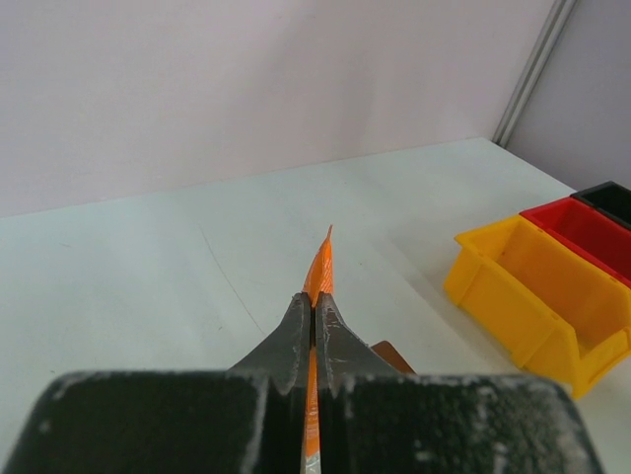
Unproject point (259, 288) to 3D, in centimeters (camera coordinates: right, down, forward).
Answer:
(-6.5, 5.3, 42.1)

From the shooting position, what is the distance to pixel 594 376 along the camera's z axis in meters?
0.35

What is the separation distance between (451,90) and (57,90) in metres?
0.63

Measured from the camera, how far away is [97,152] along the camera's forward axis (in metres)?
0.45

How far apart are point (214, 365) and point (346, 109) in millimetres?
443

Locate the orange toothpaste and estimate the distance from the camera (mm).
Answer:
[317, 269], 162 mm

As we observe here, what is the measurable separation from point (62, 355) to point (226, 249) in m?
0.19

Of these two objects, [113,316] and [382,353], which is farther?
[113,316]

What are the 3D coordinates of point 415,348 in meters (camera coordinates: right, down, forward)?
(0.099, 0.110, 0.392)

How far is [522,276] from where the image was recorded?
1.572 feet

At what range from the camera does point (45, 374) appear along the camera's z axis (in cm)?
31.4

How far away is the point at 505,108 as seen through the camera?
853mm

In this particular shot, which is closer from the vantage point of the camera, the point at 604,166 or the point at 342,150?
the point at 342,150

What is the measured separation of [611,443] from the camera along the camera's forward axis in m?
0.34

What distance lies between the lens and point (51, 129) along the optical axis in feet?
1.36

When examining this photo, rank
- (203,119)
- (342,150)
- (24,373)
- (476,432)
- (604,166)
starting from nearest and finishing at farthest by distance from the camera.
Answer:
1. (476,432)
2. (24,373)
3. (203,119)
4. (342,150)
5. (604,166)

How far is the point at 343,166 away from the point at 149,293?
0.38 metres

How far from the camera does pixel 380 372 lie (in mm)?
74
